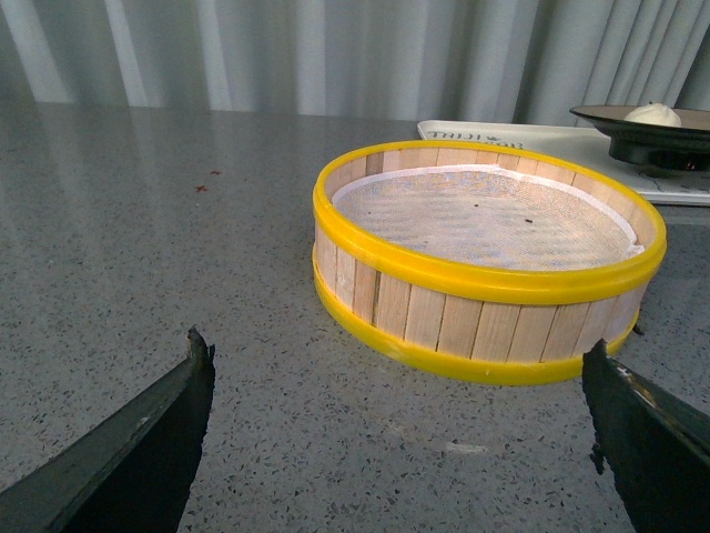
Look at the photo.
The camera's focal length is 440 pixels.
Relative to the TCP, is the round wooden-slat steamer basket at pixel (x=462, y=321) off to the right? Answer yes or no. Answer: Yes.
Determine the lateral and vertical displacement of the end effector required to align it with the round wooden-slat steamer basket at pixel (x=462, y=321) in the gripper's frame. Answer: It's 0.043 m right and 0.058 m down in the gripper's frame.
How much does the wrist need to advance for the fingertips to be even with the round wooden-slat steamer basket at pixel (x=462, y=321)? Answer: Still 0.096 m.
